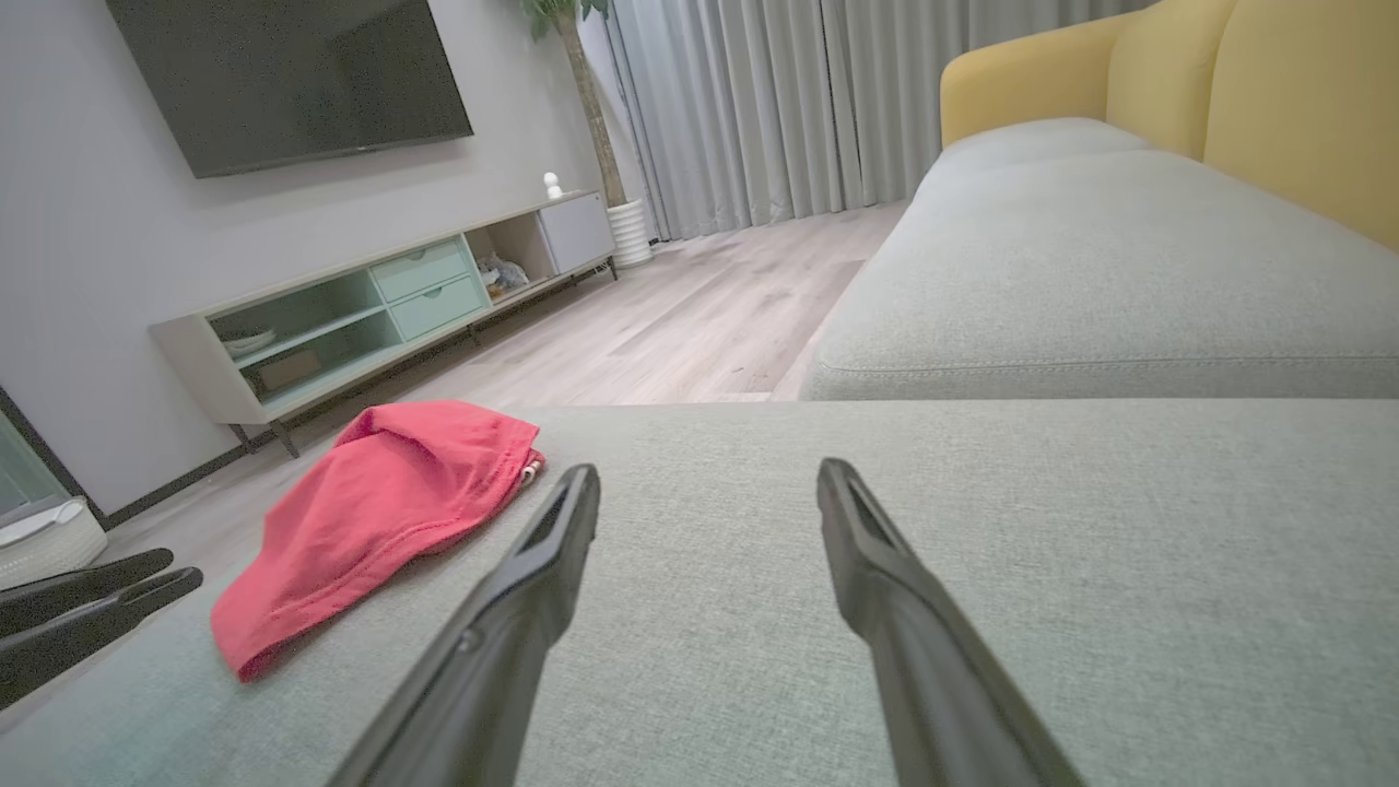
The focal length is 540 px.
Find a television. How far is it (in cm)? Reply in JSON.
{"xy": [298, 80], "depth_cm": 188.9}
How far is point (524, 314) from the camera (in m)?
2.920
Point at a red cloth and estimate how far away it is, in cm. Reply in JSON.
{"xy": [415, 477], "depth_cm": 34.2}
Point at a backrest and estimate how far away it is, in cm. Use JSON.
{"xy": [1167, 42], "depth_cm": 125.9}
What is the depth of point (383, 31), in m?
2.148
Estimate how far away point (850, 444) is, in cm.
32.8
